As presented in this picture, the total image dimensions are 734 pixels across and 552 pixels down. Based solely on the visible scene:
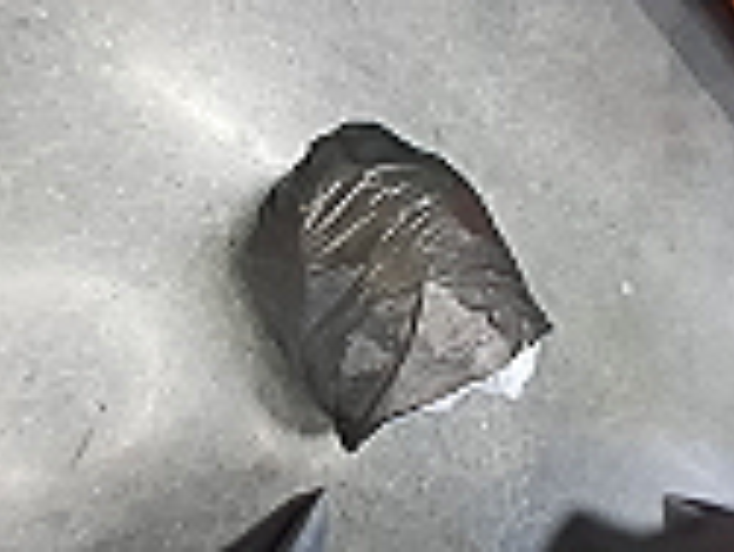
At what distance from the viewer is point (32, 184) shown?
0.578m

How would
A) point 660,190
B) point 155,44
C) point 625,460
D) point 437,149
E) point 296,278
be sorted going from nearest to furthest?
point 296,278 → point 155,44 → point 437,149 → point 625,460 → point 660,190

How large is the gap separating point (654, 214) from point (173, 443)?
100.0cm

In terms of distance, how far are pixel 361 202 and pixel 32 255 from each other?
342 millimetres

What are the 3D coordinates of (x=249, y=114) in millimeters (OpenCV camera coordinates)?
(-149, -207, 695)

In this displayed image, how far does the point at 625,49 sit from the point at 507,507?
3.112 ft

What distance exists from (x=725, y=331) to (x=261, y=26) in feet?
3.780

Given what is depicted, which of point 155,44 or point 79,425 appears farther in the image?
point 155,44

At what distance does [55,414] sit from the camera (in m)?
0.562

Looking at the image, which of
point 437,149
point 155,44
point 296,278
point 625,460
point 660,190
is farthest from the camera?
point 660,190

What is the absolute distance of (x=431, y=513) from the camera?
29.28 inches

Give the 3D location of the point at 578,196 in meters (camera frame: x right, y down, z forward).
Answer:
(0.397, -0.149, 0.974)

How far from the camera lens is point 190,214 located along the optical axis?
64.6 cm

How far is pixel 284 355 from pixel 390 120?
0.376 meters

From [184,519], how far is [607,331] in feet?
2.521

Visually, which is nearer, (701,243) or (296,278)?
(296,278)

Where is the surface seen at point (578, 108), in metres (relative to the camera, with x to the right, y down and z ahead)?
(0.408, -0.323, 1.001)

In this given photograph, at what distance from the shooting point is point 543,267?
2.984 feet

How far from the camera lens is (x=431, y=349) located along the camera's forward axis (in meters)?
0.495

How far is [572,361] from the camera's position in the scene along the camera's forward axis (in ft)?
3.020

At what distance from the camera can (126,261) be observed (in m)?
0.610

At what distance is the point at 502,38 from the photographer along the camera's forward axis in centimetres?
92.5

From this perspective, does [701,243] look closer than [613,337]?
No
